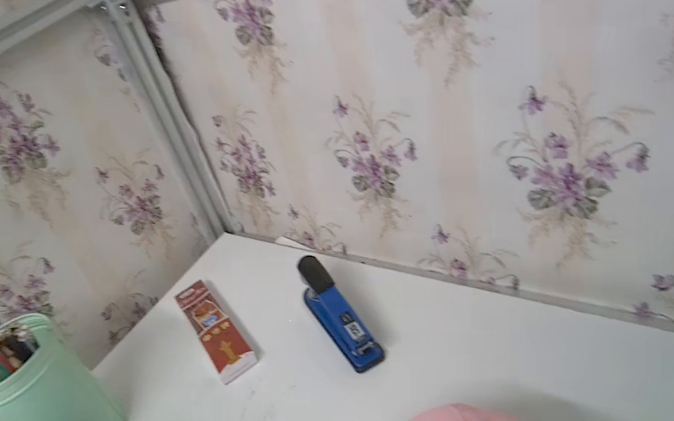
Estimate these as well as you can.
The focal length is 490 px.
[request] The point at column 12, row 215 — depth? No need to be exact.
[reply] 594 mm.
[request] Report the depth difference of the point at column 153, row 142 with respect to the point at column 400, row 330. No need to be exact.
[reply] 196 mm.
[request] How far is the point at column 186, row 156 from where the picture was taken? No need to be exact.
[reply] 787 mm.
